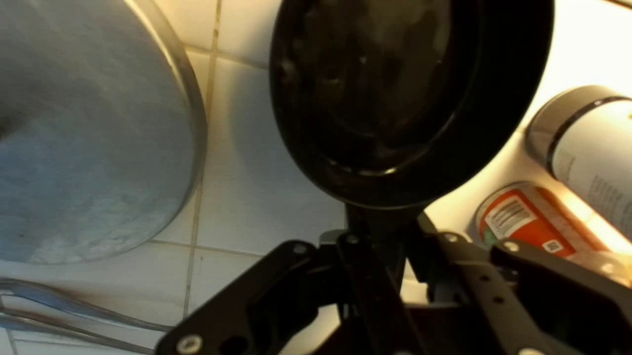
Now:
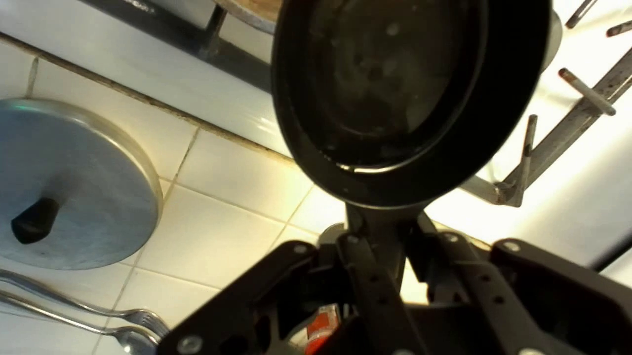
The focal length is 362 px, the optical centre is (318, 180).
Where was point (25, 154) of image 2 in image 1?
out of view
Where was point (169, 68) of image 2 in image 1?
out of view
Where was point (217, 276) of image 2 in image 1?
hidden
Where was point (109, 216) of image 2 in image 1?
[101, 139]
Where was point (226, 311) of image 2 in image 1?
on the gripper
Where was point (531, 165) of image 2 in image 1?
out of view
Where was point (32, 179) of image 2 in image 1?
out of view
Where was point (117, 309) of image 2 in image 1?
hidden
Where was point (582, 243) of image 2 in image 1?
out of view
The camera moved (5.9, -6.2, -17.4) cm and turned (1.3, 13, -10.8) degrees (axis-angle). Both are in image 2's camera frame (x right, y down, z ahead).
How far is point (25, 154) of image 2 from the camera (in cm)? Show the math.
In image 1: out of view, so can't triangulate
Depth by eye ≈ 25.5 cm
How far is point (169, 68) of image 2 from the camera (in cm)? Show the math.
In image 1: out of view, so can't triangulate
Depth by eye ≈ 26.3 cm
